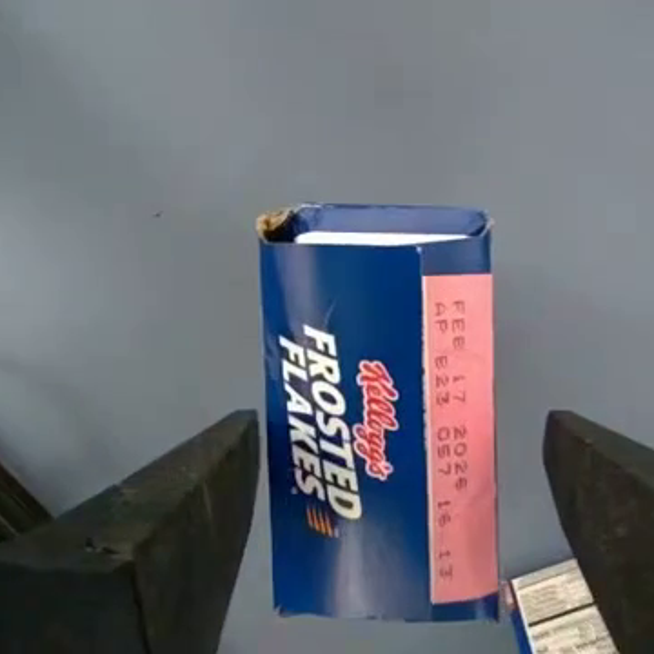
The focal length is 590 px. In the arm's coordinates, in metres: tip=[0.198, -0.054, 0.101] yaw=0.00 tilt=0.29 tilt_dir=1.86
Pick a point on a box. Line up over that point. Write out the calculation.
Box: at (375, 271)
Spot straight below the gripper: (404, 435)
Offset right in the image ~ -0.004 m
Offset up in the image ~ 0.030 m
Image right, in the arm's axes = (cos(yaw), sin(yaw)) = (cos(0.00), sin(0.00)) = (1.000, 0.000)
Image up, in the arm's axes = (-sin(yaw), cos(yaw)) = (0.000, 1.000)
Move = offset right * image right + offset up * image up = -0.004 * (1.000, 0.000) + 0.030 * (0.000, 1.000) = (-0.004, 0.030) m
Goal = tip + move = (0.198, -0.054) + (-0.004, 0.030) = (0.194, -0.024) m
Distance to move = sqrt((-0.004)**2 + 0.030**2) = 0.030 m
Lined up to begin with (within 0.02 m)? 0.030 >= 0.02, so no
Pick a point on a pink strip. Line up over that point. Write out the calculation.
Pink strip: at (460, 297)
Spot straight below the gripper: (404, 435)
Offset right in the image ~ 0.009 m
Offset up in the image ~ 0.026 m
Image right, in the arm's axes = (cos(yaw), sin(yaw)) = (cos(0.00), sin(0.00)) = (1.000, 0.000)
Image up, in the arm's axes = (-sin(yaw), cos(yaw)) = (0.000, 1.000)
Move = offset right * image right + offset up * image up = 0.009 * (1.000, 0.000) + 0.026 * (0.000, 1.000) = (0.009, 0.026) m
Goal = tip + move = (0.198, -0.054) + (0.009, 0.026) = (0.207, -0.028) m
Distance to move = sqrt(0.009**2 + 0.026**2) = 0.028 m
Lined up to begin with (within 0.02 m)? 0.028 >= 0.02, so no
